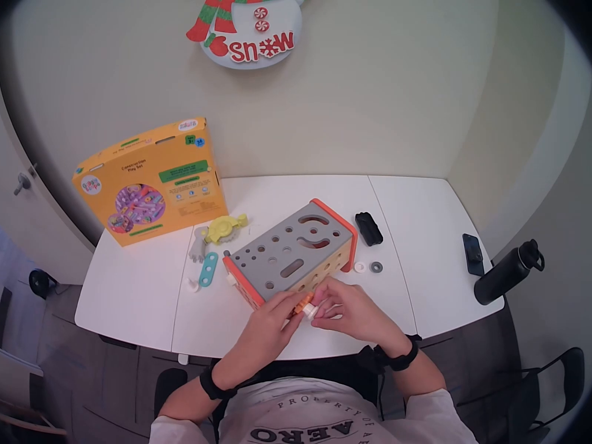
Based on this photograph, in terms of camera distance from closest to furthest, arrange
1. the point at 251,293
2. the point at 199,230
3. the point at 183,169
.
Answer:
the point at 251,293
the point at 183,169
the point at 199,230

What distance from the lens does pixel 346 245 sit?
18.40 inches

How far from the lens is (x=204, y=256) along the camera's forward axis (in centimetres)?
59.0

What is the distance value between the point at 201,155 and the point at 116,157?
220 mm

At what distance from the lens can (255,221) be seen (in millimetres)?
696

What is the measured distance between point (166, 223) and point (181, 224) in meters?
0.049

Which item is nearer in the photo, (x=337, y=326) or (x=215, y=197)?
(x=337, y=326)

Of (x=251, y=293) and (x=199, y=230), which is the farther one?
(x=199, y=230)

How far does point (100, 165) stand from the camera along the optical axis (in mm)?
395

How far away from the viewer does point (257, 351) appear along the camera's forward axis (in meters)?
0.285

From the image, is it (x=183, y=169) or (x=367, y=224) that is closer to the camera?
(x=183, y=169)

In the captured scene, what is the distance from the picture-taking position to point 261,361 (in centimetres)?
28.7

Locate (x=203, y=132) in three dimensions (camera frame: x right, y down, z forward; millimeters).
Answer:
(-212, -209, 469)

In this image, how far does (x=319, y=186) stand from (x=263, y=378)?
59.5 cm

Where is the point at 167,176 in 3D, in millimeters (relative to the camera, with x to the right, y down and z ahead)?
(-327, -118, 509)

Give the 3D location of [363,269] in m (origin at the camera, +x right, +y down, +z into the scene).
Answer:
(0.179, 0.124, 0.575)

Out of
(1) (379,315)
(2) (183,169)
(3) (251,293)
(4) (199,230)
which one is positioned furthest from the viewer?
(4) (199,230)

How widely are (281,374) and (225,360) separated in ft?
0.786

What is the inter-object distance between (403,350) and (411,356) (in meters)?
0.024

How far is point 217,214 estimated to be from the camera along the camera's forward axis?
25.70 inches

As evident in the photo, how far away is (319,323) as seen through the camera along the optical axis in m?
0.354

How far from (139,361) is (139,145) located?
126.0 centimetres

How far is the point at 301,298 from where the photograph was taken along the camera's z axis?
0.347 metres
